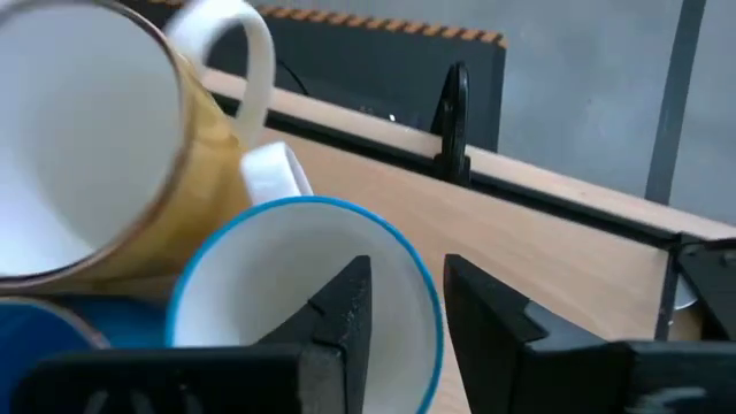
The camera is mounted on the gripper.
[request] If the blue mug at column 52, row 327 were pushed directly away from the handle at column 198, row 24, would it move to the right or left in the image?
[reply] Left
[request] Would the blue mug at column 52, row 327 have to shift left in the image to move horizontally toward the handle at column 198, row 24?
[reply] No
